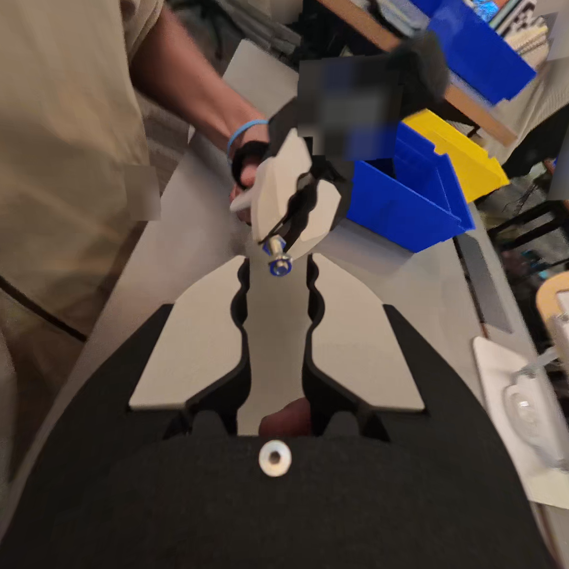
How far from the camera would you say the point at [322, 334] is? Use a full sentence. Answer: Looking through the camera, the point at [322, 334] is about 3.2 inches away.
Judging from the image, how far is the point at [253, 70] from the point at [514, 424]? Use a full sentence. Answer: A straight line from the point at [253, 70] to the point at [514, 424] would be 30.8 inches long.
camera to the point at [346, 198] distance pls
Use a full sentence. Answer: The scene depth at the point at [346, 198] is 8.9 inches.
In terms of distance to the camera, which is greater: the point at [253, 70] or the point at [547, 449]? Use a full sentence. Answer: In terms of distance to the camera, between the point at [253, 70] and the point at [547, 449] the larger belongs to the point at [253, 70].
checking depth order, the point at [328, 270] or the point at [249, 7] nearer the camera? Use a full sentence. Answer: Out of the point at [328, 270] and the point at [249, 7], closest to the camera is the point at [328, 270].
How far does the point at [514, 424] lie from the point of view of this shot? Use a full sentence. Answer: Measured from the camera, the point at [514, 424] is 16.2 inches away.
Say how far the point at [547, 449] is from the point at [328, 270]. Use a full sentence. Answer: The distance from the point at [547, 449] to the point at [328, 270] is 22.1 inches.
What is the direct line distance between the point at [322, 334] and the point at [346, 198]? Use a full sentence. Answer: The real-world distance between the point at [322, 334] and the point at [346, 198] is approximately 6.9 inches.
